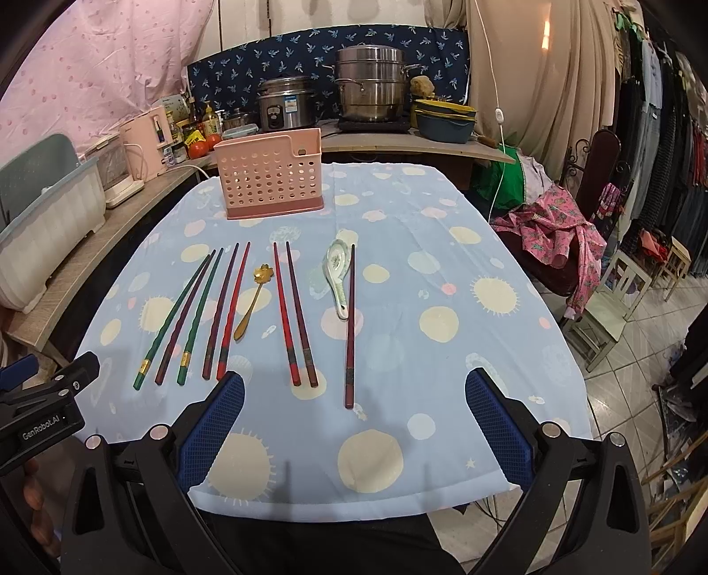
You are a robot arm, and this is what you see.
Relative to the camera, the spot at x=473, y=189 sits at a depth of 39 in.
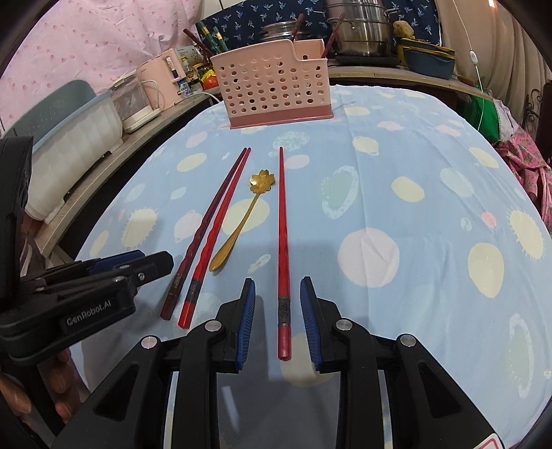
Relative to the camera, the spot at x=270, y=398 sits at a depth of 4 in.
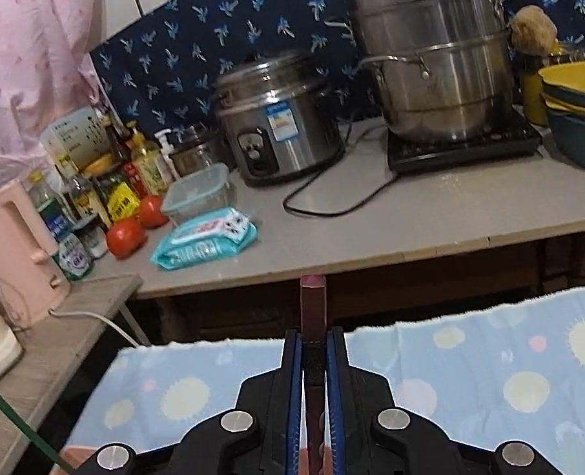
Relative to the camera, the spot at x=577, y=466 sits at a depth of 8 in.
